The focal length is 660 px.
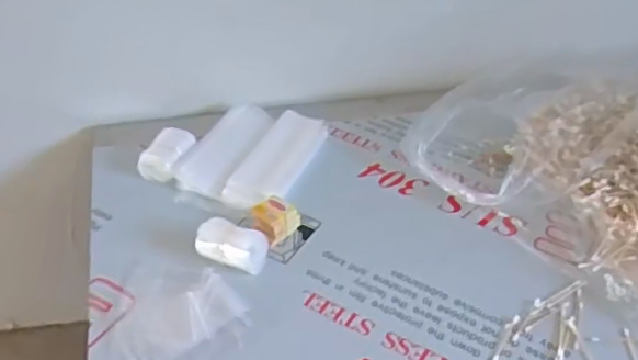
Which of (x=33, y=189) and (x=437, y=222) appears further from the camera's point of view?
(x=33, y=189)

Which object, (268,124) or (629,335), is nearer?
(629,335)

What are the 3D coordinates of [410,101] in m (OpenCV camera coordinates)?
(0.149, -0.127, 1.073)

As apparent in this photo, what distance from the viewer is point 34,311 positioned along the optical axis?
3.989 feet

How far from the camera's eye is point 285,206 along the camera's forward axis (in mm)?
828

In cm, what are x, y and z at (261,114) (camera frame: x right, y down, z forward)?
(-8.8, -10.0, 101.7)

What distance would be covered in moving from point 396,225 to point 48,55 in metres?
0.568

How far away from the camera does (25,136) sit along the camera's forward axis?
1.053 metres

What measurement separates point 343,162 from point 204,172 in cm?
20.1

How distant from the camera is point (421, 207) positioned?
90.4cm

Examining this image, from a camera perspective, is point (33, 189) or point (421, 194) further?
point (33, 189)

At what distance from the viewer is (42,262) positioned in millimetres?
1171

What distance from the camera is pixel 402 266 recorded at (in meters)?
0.824

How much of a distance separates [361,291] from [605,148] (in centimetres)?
40.5

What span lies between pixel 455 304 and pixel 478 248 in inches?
4.35

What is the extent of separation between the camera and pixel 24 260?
3.851ft

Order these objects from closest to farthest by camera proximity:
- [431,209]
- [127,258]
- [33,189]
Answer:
[127,258] → [431,209] → [33,189]

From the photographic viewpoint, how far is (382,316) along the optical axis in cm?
75.8

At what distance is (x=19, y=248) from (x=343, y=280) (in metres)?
0.663

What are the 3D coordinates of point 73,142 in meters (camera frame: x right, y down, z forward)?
(-0.392, -0.061, 1.059)

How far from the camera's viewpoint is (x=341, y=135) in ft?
3.323

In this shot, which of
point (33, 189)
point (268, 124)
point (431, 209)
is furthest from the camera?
point (33, 189)

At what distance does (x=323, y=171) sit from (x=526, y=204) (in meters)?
0.282
